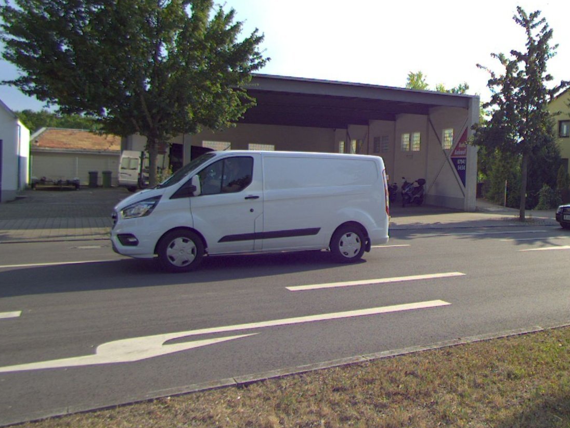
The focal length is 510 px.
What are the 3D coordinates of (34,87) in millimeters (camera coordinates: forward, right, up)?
(13745, -6074, 3019)

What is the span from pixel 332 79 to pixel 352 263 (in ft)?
39.9

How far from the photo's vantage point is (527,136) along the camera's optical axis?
18.8 m

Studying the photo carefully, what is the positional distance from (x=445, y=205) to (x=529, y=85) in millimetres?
6808

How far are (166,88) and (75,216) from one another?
4922 mm

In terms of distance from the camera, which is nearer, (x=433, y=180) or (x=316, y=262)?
(x=316, y=262)

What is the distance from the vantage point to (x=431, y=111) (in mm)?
25900

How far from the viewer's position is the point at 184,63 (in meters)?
14.6

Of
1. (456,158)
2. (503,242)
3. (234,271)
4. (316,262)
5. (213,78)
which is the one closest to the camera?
(234,271)

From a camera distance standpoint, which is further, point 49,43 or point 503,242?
point 49,43

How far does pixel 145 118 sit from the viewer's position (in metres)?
14.1

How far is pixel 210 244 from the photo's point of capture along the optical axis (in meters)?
8.62

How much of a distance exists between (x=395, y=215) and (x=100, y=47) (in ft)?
27.8

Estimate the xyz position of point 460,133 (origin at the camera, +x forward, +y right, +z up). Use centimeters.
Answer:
(2331, 836, 368)

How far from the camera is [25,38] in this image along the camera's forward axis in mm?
12591

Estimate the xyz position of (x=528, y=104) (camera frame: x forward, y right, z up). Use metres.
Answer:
(18.67, 9.53, 4.12)

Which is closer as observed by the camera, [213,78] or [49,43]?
[49,43]

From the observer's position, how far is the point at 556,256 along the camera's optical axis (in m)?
9.33

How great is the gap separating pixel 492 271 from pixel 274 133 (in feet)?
107

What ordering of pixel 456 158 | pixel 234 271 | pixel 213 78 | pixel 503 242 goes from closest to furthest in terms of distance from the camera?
1. pixel 234 271
2. pixel 503 242
3. pixel 213 78
4. pixel 456 158

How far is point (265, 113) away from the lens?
1242 inches

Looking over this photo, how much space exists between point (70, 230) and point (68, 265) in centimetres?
487

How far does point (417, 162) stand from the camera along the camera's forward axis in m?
27.5
